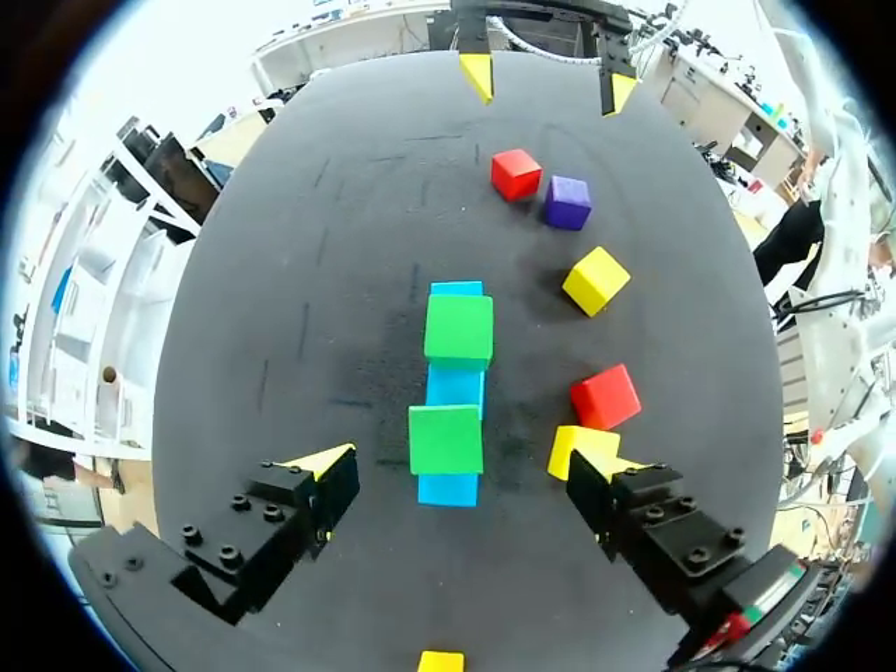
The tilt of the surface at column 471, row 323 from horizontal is 1°.
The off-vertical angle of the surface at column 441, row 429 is 89°.
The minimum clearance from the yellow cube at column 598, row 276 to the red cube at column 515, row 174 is 8.1 cm.
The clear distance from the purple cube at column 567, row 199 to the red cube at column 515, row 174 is 1.2 cm.
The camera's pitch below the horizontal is 72°.
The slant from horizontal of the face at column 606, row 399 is 2°.
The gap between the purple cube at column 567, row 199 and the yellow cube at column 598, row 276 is 3.6 cm.
